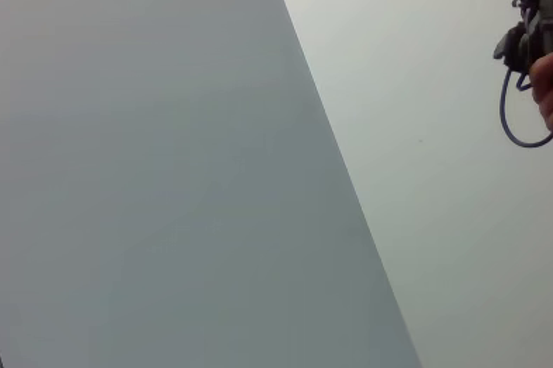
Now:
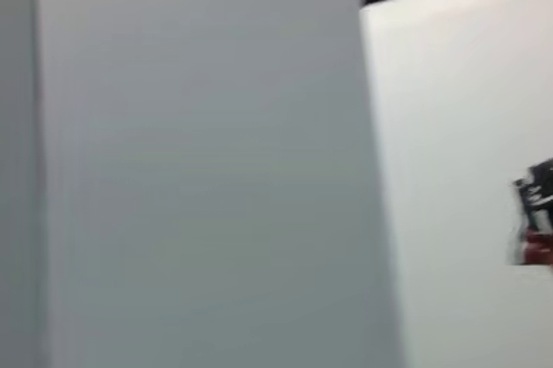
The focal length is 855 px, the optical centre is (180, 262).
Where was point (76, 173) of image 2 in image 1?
out of view
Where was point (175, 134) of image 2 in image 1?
[92, 74]
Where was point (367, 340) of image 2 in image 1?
[349, 248]
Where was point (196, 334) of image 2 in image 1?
[171, 288]
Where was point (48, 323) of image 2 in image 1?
[10, 317]
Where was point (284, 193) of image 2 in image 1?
[226, 112]
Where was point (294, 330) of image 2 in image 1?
[272, 257]
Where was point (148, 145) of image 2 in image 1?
[66, 93]
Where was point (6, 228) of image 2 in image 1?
out of view
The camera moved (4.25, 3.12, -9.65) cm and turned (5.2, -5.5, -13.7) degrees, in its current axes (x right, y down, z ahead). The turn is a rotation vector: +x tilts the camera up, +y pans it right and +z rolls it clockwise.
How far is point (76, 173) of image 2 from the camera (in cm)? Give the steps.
Same point in image 1: out of view, so can't triangulate
Depth ≈ 100.9 cm
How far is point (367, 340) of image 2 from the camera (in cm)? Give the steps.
Same point in image 1: (349, 248)
Lens distortion: small
Corrected for the turn = (349, 248) rotated by (-5.2, 5.5, 13.7) degrees = (426, 377)
Parallax in x = 426 - 367 = 59 px
Pixels from centre = 426 - 180 = 246 px
Depth = (focal length × move right - pixels from centre × move ahead) / parallax = (855 × 4.25 - 246 × (-9.65)) / 59 = (3633.75 - (-2373.9)) / 59 = 6007.65 / 59 = 101.8 cm
